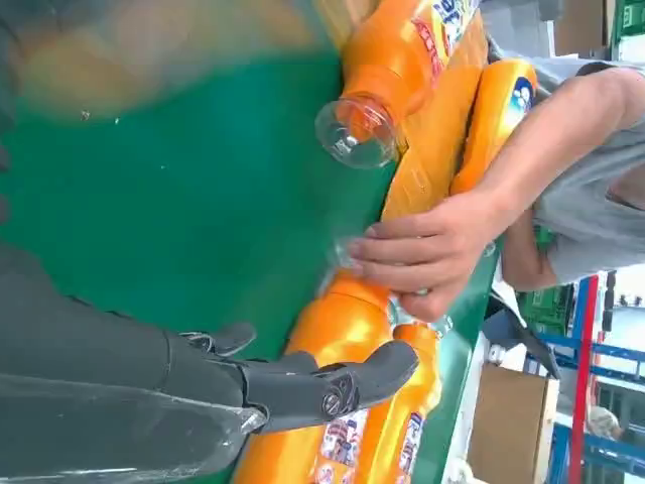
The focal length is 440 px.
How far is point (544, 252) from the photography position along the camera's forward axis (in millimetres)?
983

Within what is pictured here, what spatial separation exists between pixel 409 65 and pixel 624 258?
762 mm

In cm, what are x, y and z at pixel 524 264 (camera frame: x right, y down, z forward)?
(45.0, 5.1, 98.8)

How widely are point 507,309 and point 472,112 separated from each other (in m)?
0.407

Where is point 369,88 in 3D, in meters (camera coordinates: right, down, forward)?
(0.037, -0.122, 0.348)

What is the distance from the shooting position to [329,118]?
1.135 feet

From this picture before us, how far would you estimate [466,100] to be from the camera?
67.9 centimetres

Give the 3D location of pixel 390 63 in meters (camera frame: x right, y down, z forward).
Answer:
(0.056, -0.149, 0.365)

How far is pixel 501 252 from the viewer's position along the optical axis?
0.984 metres

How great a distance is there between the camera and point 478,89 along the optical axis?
72.0 centimetres

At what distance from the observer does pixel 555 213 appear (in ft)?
3.017

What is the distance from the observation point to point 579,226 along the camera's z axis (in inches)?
35.51

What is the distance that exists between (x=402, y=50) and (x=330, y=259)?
0.633 ft

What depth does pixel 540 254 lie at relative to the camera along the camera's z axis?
38.95 inches

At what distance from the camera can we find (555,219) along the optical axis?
927mm

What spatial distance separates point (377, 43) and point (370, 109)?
67 millimetres
